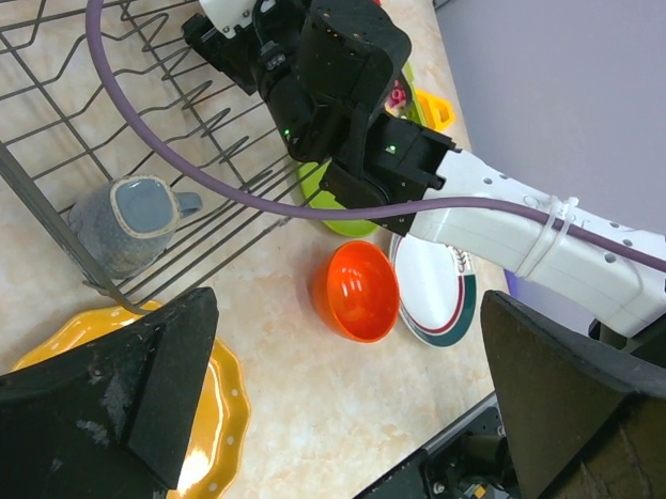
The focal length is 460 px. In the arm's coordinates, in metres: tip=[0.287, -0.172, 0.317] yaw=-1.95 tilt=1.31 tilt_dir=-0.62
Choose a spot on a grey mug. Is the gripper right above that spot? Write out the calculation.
Grey mug: pixel (128, 216)
Spot straight below the gripper: (89, 362)
Gap right in the picture ~ -0.021 m (measured in the arm's xy plane; from this camera angle, the point appears right of the landing spot)
Gap up in the picture ~ 0.081 m
Picture right, in the arm's axes = (cos(yaw), sin(yaw)) = (cos(-1.95), sin(-1.95)) = (-0.370, -0.929)
Picture up, in the arm's axes = (-sin(yaw), cos(yaw)) = (0.929, -0.370)
Move = gap right * picture right + gap up * picture up = -0.021 * (-0.370, -0.929) + 0.081 * (0.929, -0.370) = (0.083, -0.010) m
Goal = tip + move = (0.287, -0.172) + (0.083, -0.010) = (0.370, -0.182) m
Distance to move = sqrt(0.083**2 + (-0.010)**2) = 0.084 m
Lined up (within 0.02 m)? 0.084 >= 0.02, so no
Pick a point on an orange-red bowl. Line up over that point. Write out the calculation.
Orange-red bowl: pixel (358, 291)
Spot straight below the gripper: (89, 362)
Gap right in the picture ~ 0.262 m
Gap up in the picture ~ 0.096 m
Picture right, in the arm's axes = (cos(yaw), sin(yaw)) = (cos(-1.95), sin(-1.95)) = (-0.370, -0.929)
Picture up, in the arm's axes = (-sin(yaw), cos(yaw)) = (0.929, -0.370)
Move = gap right * picture right + gap up * picture up = 0.262 * (-0.370, -0.929) + 0.096 * (0.929, -0.370) = (-0.008, -0.279) m
Goal = tip + move = (0.287, -0.172) + (-0.008, -0.279) = (0.279, -0.451) m
Distance to move = sqrt((-0.008)**2 + (-0.279)**2) = 0.279 m
Lined up before the move (within 0.02 m)? 0.279 >= 0.02, so no
